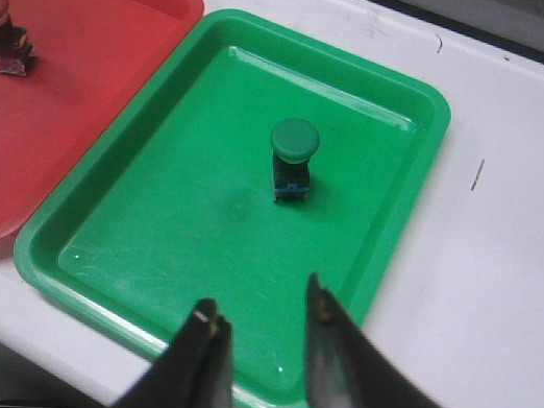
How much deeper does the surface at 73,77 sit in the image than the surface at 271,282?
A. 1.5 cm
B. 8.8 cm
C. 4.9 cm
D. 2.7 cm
B
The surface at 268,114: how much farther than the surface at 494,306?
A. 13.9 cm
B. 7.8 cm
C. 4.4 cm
B
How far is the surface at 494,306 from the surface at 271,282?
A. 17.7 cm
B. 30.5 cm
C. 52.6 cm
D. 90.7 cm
A
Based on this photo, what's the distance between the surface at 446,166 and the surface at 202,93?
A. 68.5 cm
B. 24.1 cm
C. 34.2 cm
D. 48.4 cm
B
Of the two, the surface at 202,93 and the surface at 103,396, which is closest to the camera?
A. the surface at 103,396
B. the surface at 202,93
A
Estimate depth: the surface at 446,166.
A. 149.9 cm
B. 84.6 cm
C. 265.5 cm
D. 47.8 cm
D
